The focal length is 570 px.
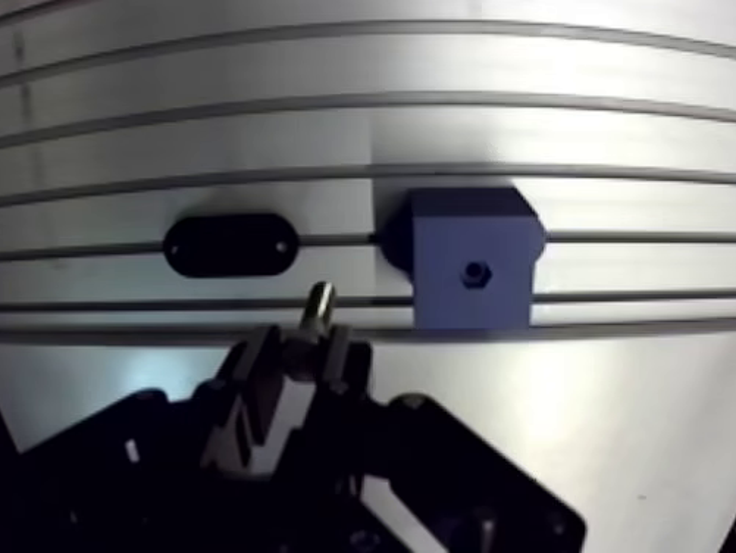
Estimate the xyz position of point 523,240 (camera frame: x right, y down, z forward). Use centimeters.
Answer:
(9.3, -2.2, 32.8)

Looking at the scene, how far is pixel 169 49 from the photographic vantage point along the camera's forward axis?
36.2cm

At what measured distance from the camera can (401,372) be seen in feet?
1.442

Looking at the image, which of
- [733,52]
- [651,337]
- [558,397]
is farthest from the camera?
[558,397]

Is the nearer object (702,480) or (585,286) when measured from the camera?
(585,286)

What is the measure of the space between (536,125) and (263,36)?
198mm

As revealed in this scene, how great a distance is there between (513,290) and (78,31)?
0.363 meters

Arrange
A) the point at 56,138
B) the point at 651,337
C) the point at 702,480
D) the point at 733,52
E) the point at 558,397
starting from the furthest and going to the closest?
the point at 702,480 → the point at 558,397 → the point at 651,337 → the point at 56,138 → the point at 733,52

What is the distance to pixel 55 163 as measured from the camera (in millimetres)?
393

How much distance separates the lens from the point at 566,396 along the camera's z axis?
44.2cm

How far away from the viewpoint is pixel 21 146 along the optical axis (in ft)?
1.272

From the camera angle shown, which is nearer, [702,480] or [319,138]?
[319,138]

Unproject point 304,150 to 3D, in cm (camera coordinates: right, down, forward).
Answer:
(-4.4, -8.7, 38.3)

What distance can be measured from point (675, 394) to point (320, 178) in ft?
1.152

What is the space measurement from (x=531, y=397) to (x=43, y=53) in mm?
481

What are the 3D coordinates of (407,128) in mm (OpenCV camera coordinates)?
(26, -100, 374)

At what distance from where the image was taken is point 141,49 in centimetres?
36.2

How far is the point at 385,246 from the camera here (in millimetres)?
400

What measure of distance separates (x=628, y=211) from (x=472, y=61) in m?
0.160

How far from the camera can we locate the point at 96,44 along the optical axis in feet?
1.169

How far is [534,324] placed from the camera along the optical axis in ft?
1.403

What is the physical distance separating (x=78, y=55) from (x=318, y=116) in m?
0.193

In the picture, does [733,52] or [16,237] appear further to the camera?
[16,237]
